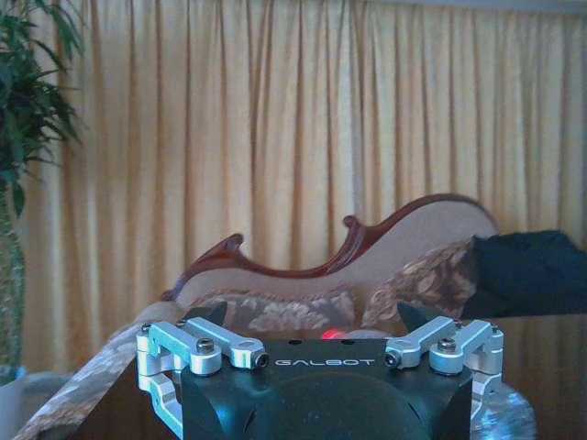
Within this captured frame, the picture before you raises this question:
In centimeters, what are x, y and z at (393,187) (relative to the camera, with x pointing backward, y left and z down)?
(-236.4, -64.0, -24.3)

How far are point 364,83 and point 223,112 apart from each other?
0.931 meters

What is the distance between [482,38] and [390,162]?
1.107 metres

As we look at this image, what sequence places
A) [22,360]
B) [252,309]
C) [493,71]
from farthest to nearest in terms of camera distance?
[493,71] → [22,360] → [252,309]

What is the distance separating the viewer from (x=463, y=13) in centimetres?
243.2

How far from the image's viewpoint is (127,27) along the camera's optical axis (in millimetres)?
2103

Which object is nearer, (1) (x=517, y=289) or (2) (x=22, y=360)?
(1) (x=517, y=289)

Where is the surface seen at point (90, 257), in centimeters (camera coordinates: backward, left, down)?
(-206.6, 117.6, 18.7)

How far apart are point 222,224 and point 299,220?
0.480 metres

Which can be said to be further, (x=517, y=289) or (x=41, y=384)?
(x=41, y=384)

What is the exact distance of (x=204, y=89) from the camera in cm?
218.5

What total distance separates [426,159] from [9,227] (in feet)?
7.590

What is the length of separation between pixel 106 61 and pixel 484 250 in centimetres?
221.7

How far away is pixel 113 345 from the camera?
1.102 meters

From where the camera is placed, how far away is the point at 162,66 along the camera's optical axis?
2138mm

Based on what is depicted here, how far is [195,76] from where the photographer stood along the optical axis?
217.4 cm

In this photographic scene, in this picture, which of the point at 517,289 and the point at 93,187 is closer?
the point at 517,289

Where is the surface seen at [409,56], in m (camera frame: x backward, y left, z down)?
(-2.389, -0.760, -1.118)

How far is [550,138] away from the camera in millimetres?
2541

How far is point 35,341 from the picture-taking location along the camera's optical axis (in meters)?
2.063

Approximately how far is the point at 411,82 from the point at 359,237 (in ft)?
4.136

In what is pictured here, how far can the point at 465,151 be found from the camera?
2441 millimetres

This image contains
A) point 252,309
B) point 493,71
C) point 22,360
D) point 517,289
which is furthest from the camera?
point 493,71
